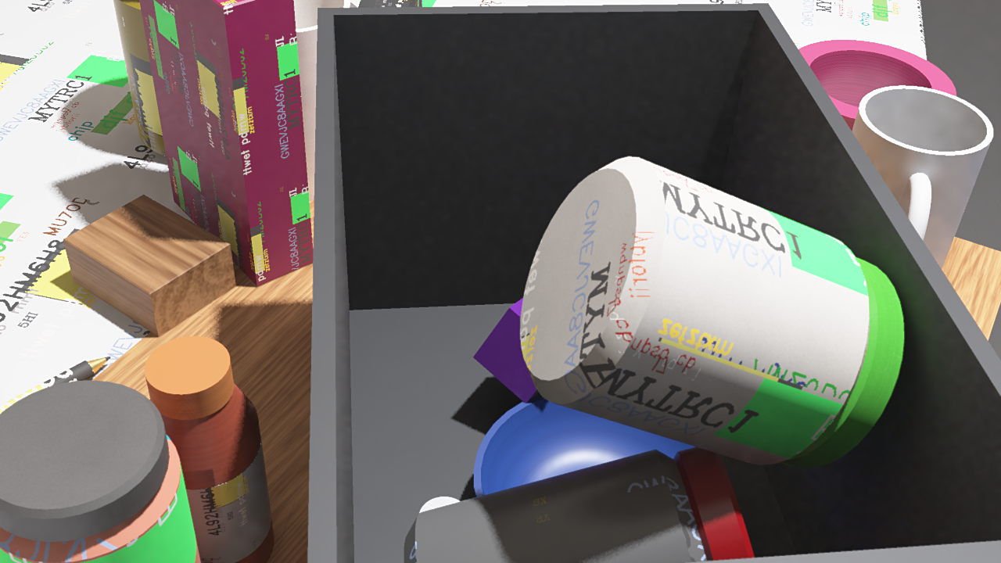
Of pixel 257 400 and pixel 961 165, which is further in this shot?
pixel 961 165

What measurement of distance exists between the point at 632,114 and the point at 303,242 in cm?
19.3

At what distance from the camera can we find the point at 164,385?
396 millimetres

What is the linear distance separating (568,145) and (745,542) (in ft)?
0.759

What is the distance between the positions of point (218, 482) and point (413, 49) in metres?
0.203

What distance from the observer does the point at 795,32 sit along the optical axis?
856mm

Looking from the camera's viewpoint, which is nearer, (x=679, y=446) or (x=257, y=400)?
(x=679, y=446)

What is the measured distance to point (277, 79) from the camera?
0.536 meters

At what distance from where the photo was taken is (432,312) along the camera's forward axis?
58.7 centimetres

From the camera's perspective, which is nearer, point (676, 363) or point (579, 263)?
point (676, 363)

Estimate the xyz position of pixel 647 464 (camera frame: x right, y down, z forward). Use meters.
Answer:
(0.050, 0.063, 0.385)

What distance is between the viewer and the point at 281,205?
0.580 meters

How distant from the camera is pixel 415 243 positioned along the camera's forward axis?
0.562 meters

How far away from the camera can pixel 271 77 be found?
1.751 feet

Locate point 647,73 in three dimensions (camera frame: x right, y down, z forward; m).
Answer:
(0.067, -0.095, 0.514)

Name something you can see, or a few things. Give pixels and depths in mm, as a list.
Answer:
- bottle (214,448): 409 mm

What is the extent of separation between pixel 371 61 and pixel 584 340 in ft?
0.691

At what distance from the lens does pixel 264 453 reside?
0.512 m
